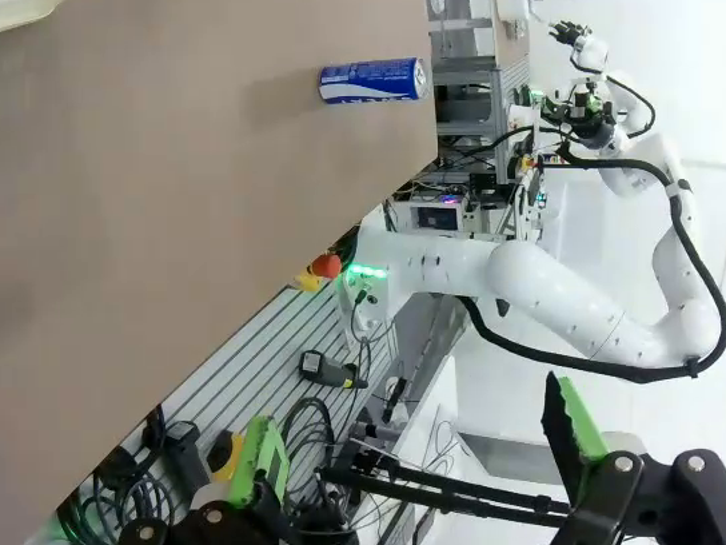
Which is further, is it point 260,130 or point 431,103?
point 431,103

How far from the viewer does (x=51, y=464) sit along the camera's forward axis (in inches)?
11.81

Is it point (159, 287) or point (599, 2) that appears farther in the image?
point (599, 2)

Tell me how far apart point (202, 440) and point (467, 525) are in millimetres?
1939

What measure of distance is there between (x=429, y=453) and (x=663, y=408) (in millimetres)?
2789

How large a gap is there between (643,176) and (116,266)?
97.3 centimetres

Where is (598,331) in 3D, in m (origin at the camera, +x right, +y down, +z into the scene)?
(0.393, 0.098, 0.740)

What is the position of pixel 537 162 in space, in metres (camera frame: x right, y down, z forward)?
(1.083, -0.695, 2.842)

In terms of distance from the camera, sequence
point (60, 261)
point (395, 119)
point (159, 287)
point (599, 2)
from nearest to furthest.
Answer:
point (60, 261), point (159, 287), point (395, 119), point (599, 2)

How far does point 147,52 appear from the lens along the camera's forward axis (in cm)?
35.4

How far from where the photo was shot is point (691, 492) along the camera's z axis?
8.0 centimetres

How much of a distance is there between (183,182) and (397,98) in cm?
28.3

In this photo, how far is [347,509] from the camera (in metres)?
0.88

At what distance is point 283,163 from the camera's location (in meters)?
0.54

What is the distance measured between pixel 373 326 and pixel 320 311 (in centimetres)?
16.7

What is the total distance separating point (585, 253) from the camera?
7.888ft

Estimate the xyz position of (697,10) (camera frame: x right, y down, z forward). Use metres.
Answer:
(2.694, -2.183, 2.851)

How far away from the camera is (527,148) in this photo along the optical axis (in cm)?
262.8

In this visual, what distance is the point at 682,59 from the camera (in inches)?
124.02

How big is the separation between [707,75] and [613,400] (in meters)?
2.83

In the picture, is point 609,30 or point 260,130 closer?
point 260,130

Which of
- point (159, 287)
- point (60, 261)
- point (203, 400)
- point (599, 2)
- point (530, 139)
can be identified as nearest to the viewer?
point (60, 261)

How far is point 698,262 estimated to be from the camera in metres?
0.72
